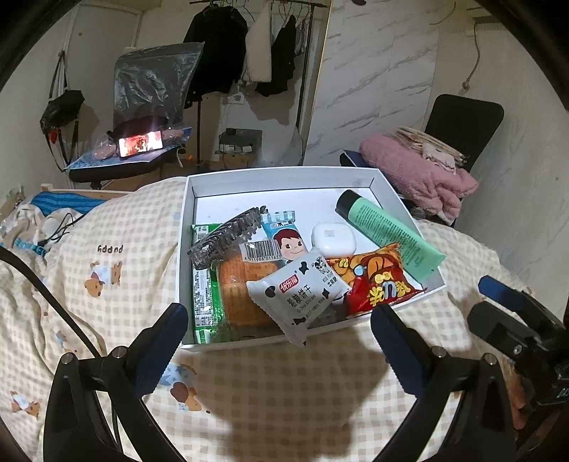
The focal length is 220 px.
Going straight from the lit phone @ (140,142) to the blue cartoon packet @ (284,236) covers 65.9 cm.
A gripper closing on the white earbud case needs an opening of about 5.0 cm.
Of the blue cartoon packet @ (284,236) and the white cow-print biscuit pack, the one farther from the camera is the blue cartoon packet.
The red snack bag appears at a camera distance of 17.1 cm.
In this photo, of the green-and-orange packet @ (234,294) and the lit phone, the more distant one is the lit phone.
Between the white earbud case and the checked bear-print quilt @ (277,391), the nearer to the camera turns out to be the checked bear-print quilt.
